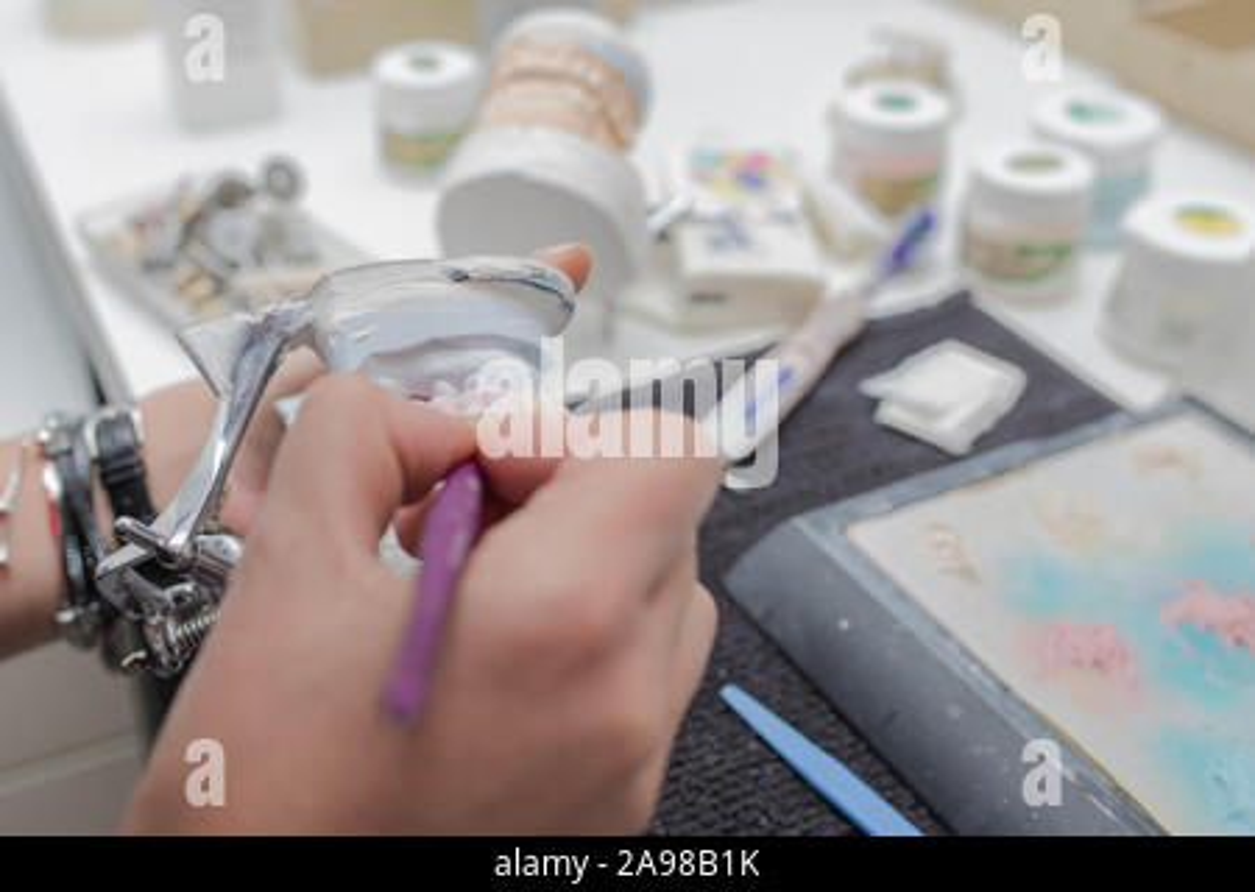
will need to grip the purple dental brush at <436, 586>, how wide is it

0.9 centimeters

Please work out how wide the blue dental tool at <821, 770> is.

1.0 centimeters

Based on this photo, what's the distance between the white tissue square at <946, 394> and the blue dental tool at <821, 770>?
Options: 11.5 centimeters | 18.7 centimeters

18.7 centimeters

